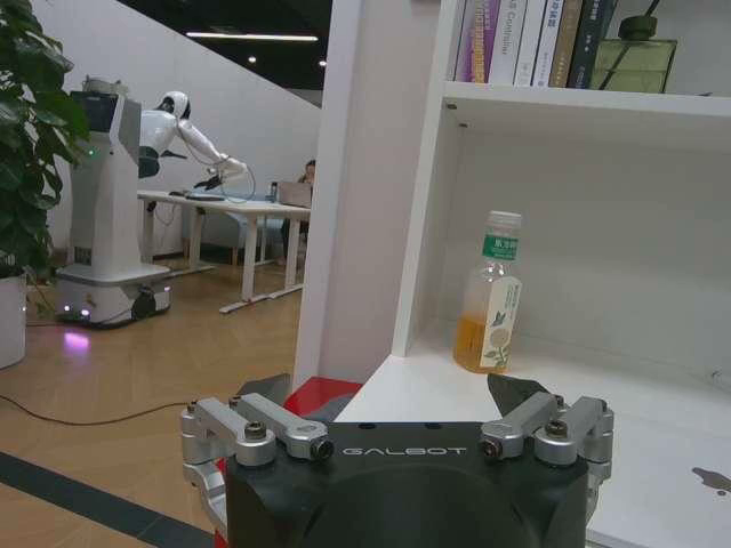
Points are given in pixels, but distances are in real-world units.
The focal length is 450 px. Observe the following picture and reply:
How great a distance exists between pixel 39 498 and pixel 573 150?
1602 mm

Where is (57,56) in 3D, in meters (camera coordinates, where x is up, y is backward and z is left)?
(0.910, -1.811, 1.257)

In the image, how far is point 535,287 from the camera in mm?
754

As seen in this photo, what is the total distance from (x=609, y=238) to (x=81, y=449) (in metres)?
1.682

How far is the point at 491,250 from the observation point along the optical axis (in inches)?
21.82

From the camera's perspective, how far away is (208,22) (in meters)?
5.811

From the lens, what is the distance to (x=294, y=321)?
3106 millimetres

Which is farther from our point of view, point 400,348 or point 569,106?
point 400,348

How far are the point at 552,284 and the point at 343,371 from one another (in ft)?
1.404

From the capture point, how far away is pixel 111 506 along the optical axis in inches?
49.70

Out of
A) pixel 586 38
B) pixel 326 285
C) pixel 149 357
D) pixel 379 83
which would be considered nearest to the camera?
pixel 586 38

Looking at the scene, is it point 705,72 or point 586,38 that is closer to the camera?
point 586,38

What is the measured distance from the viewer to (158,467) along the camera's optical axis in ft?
4.758

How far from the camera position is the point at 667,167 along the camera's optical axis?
2.198 ft

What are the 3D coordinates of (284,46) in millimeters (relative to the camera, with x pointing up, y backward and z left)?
(3173, -6049, 1112)

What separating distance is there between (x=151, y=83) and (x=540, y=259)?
14.271 feet

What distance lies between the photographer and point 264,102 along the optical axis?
564.3cm

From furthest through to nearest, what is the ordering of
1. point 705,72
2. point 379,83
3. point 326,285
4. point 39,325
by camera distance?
1. point 39,325
2. point 326,285
3. point 379,83
4. point 705,72

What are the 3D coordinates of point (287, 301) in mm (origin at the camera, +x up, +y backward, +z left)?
(-176, -3605, 640)

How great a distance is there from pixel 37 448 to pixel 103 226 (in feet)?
4.414

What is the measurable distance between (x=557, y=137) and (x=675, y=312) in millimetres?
329

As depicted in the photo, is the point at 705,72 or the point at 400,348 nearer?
the point at 400,348

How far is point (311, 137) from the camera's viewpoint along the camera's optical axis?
6738 mm
